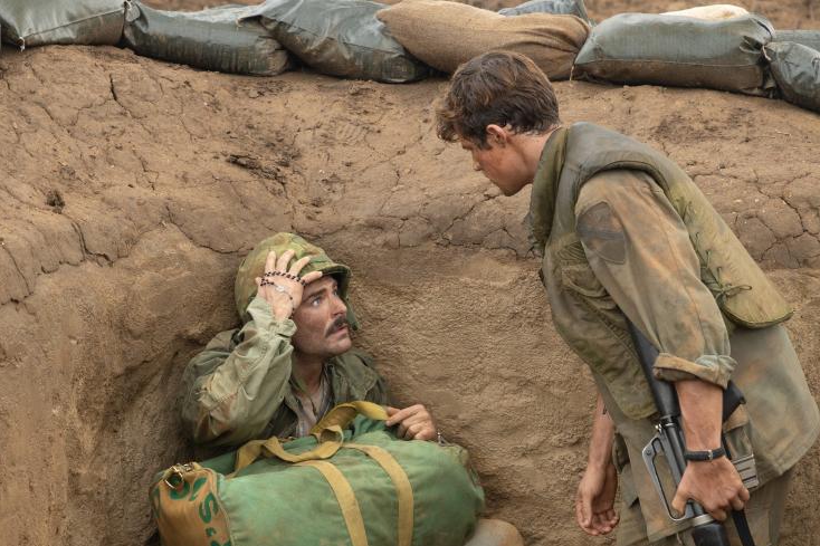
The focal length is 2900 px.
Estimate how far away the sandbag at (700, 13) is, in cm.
1062.5
